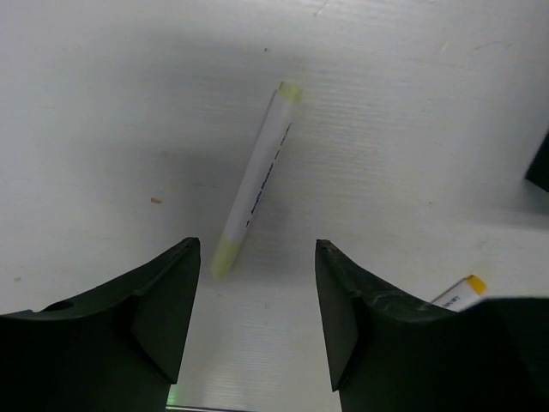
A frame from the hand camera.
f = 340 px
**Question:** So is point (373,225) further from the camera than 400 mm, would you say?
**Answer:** no

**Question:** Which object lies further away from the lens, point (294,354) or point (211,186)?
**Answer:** point (294,354)

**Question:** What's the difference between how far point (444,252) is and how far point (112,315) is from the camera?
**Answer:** approximately 141 mm

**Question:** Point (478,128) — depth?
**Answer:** approximately 172 mm

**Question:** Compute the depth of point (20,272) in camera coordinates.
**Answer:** approximately 222 mm

